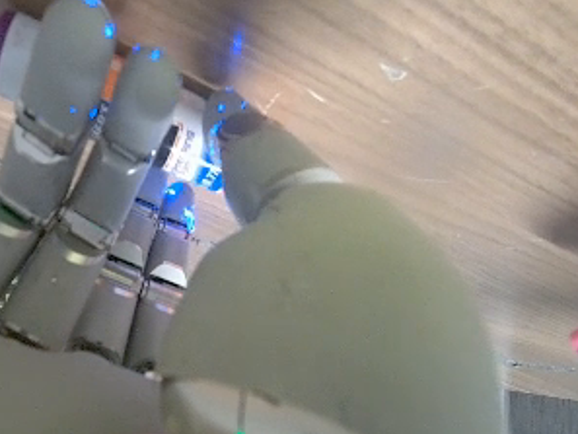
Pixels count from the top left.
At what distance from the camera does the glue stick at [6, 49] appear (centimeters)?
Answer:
11.2 cm.
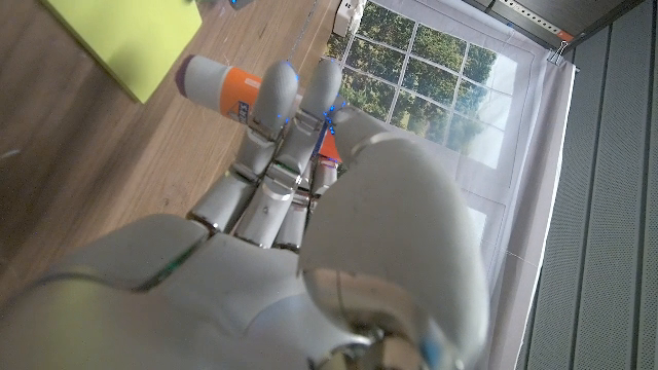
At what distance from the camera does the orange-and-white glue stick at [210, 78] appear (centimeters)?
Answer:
11.6 cm.
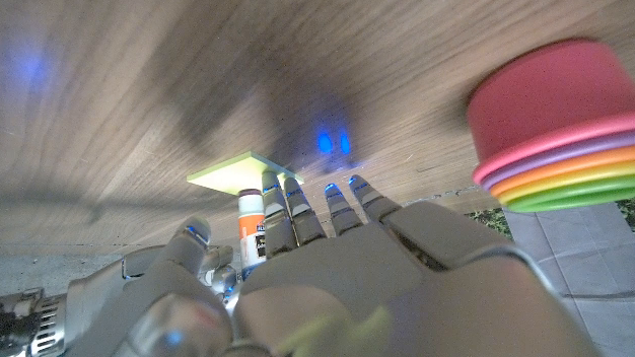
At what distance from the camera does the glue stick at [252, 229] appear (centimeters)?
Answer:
21.8 cm.
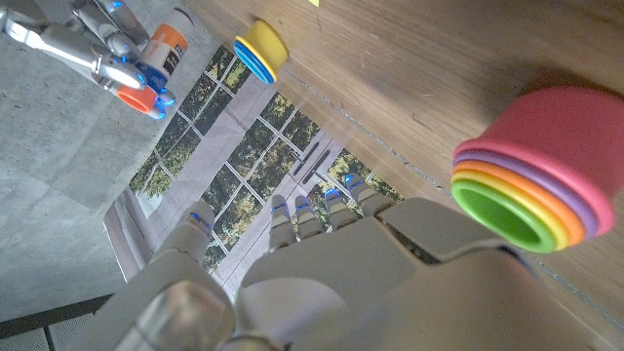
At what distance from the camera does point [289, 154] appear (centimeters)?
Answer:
72.2 cm.
